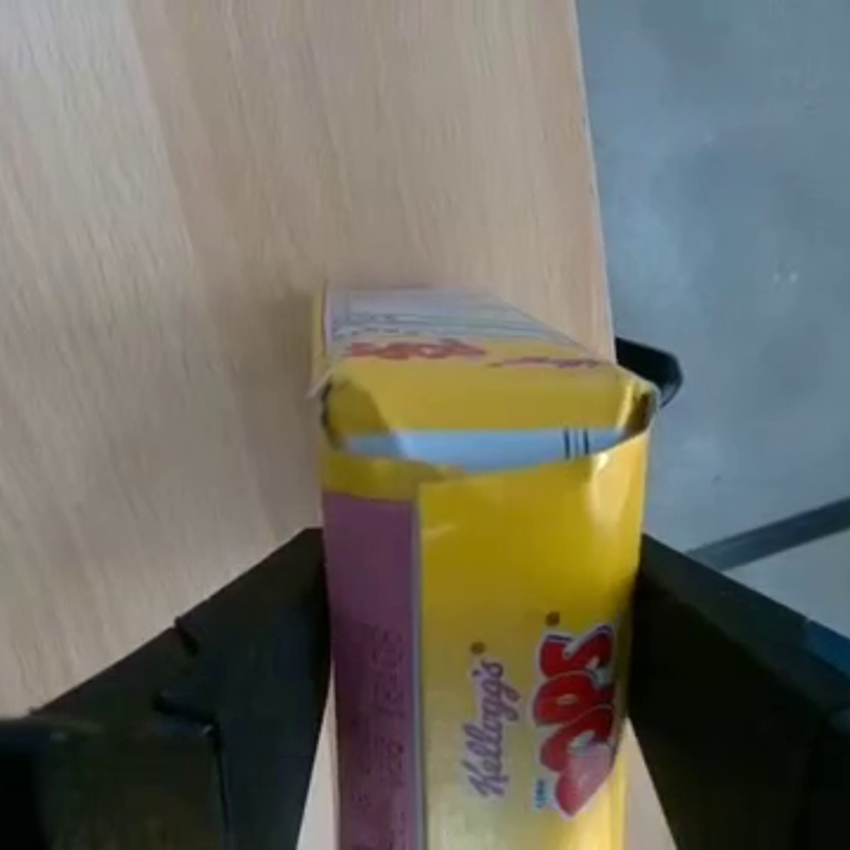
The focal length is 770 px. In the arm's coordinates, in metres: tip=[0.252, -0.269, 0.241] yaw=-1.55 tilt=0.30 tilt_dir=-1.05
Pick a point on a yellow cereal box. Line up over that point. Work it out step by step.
Yellow cereal box: pixel (487, 617)
Going straight down, the gripper lands at: (479, 557)
Error right in the image ≈ -0.009 m
Error up in the image ≈ 0.004 m
Image right, in the arm's axes = (cos(yaw), sin(yaw)) = (cos(-1.55), sin(-1.55)) = (0.021, -1.000)
Image up, in the arm's axes = (-sin(yaw), cos(yaw)) = (1.000, 0.021)
Move = error right × image right + error up × image up = -0.009 × (0.021, -1.000) + 0.004 × (1.000, 0.021) = (0.004, 0.009) m
New position = tip + move = (0.252, -0.269) + (0.004, 0.009) = (0.256, -0.260) m
Distance to move = √(0.004² + 0.009²) = 0.010 m
Lined up to begin with (within 0.02 m)? 0.010 < 0.02, so yes
